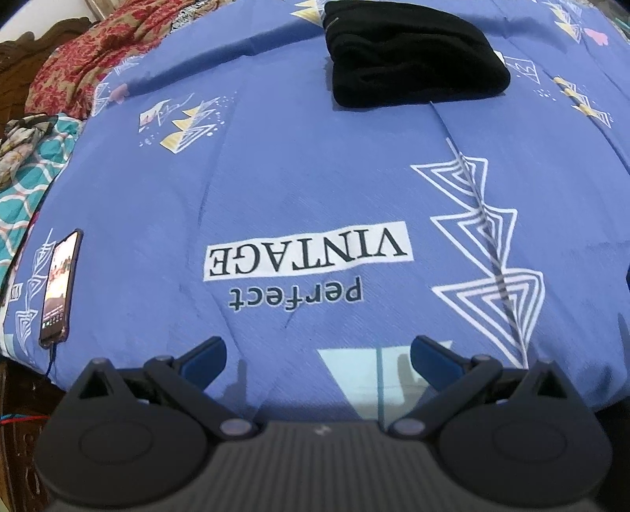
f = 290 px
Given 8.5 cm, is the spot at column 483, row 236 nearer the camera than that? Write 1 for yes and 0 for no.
0
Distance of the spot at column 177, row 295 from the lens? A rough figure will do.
About 23 cm
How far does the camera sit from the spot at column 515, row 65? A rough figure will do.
About 31 cm
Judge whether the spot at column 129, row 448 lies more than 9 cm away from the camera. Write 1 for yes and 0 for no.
0
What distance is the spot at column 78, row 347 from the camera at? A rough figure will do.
About 23 cm
